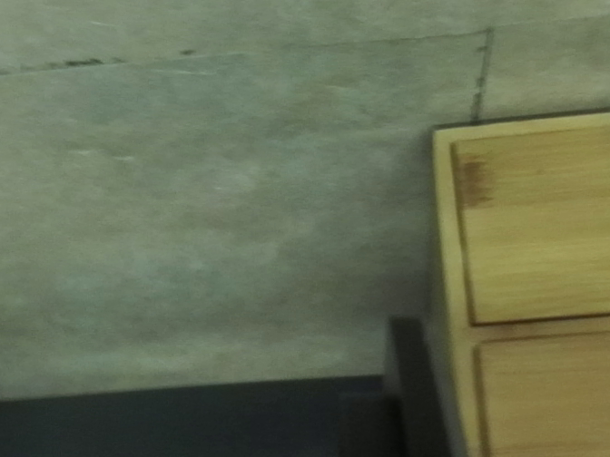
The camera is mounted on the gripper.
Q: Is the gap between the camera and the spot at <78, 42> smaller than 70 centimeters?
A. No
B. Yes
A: B
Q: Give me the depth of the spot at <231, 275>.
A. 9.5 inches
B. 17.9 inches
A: B
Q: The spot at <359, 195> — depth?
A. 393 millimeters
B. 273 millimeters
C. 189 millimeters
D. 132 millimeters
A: A
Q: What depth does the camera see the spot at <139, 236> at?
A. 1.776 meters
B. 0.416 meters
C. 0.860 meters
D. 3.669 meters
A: B
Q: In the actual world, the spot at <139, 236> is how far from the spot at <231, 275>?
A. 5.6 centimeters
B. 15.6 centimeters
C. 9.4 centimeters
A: A
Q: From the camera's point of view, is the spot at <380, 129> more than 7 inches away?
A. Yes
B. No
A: A
